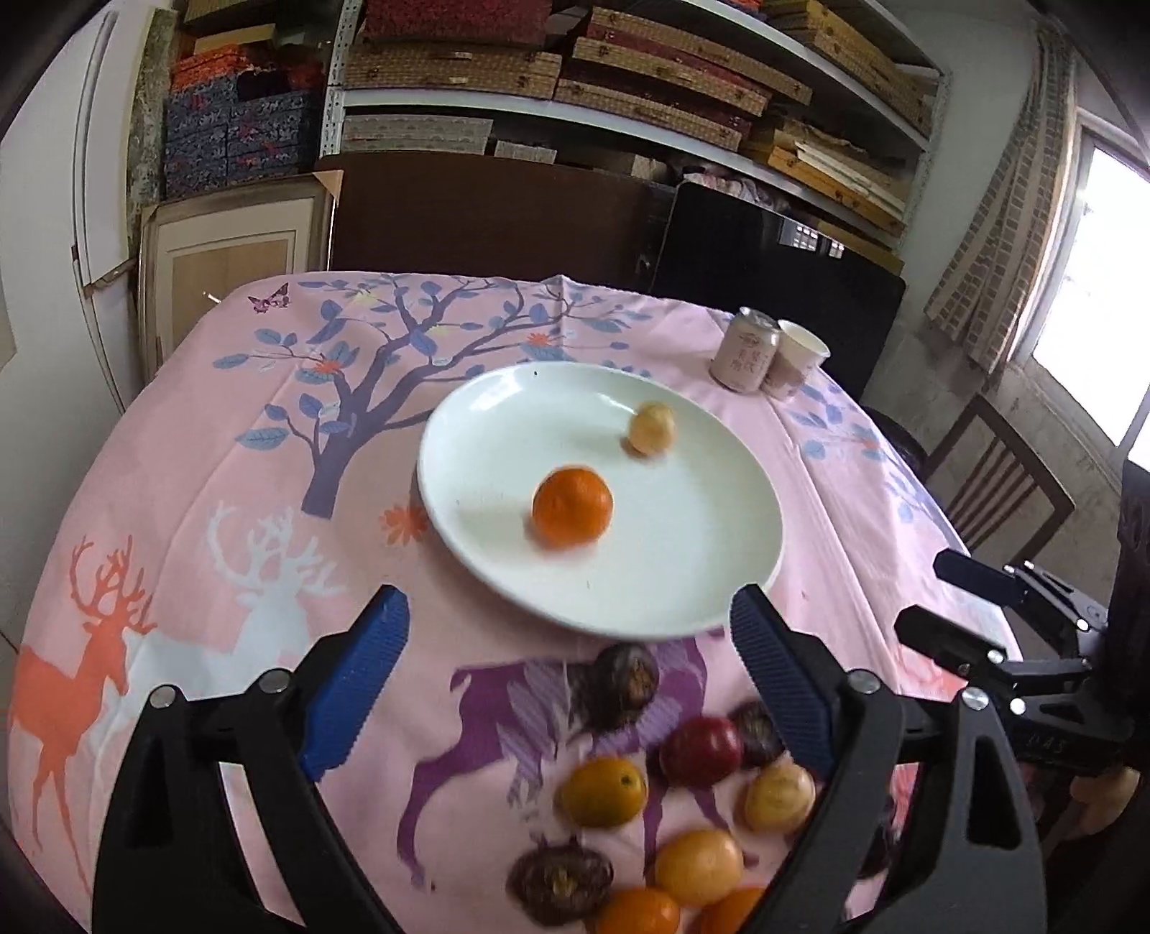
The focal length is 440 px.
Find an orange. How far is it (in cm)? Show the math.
Location: (573, 504)
Endpoints: (532, 507), (612, 507)
Size in the image = 612 - 532 = 80 px
True size ~ 4.7 cm
Depth = focal length * true size / size in the image = 440 * 4.7 / 80 = 25.9 cm
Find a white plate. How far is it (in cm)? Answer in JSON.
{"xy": [696, 523], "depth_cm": 31.6}
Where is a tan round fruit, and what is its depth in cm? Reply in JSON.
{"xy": [780, 799], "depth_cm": 15.1}
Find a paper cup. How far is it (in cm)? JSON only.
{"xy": [800, 348], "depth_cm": 45.4}
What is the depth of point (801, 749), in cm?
6.6
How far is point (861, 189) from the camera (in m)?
0.99
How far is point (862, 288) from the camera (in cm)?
116.4
